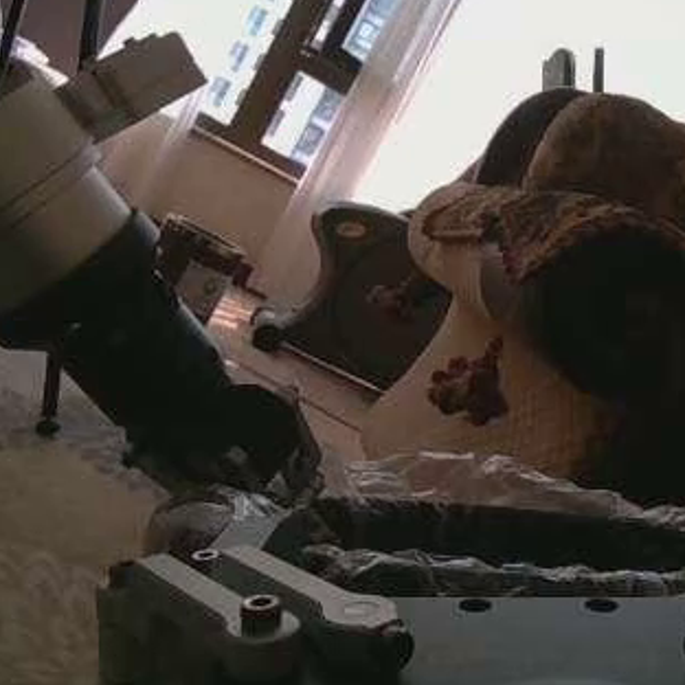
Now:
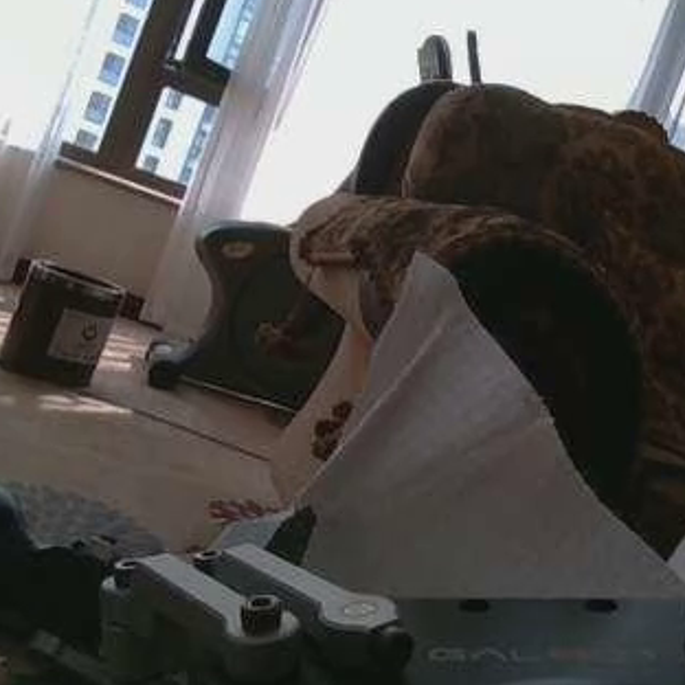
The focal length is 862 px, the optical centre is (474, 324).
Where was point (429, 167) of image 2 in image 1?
[552, 165]
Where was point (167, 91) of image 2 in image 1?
[300, 76]
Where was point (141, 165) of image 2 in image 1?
[266, 143]
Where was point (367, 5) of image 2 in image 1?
[499, 15]
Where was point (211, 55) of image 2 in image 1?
[346, 47]
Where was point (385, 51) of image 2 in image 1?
[510, 64]
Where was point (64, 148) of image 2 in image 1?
[200, 118]
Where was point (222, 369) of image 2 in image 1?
[320, 342]
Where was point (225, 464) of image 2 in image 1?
[317, 425]
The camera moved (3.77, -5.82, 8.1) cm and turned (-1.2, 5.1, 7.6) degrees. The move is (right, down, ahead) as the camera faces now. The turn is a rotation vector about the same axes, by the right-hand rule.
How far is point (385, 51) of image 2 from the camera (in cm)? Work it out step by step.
Same point in image 1: (510, 64)
Lens distortion: small
Without the rotation = (510, 64) rotated by (1.2, -5.1, -7.6) degrees = (397, 46)
Disparity in x = 397 - 385 = 12 px
Pixels from centre = 397 - 474 = -77 px
Depth = (focal length * move right - pixels from centre * move ahead) / disparity = (862 * 3.77 - (-77) * 8.1) / 12 = (3249.74 - (-623.7)) / 12 = 3873.44 / 12 = 322.8 cm
